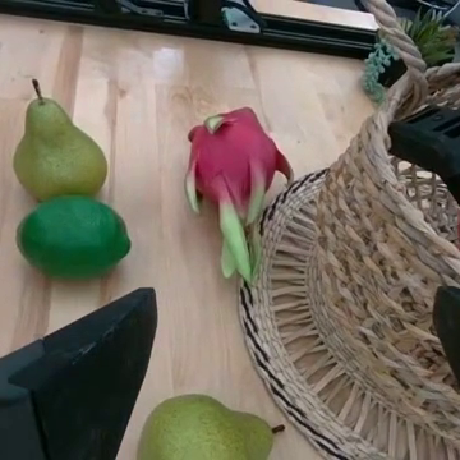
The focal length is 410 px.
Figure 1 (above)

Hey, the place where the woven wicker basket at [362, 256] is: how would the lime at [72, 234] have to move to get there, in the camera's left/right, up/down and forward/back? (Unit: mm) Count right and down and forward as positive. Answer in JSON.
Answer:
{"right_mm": 206, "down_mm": 13, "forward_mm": -55}
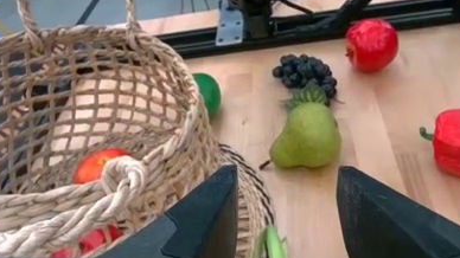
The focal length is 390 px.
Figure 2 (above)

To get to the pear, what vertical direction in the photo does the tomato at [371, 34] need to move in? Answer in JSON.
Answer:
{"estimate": "down"}
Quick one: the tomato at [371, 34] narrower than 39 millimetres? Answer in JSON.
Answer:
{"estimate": false}
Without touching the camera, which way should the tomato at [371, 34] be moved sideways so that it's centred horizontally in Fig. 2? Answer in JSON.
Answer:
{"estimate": "left"}
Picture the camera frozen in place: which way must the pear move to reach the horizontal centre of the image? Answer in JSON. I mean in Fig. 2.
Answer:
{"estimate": "left"}
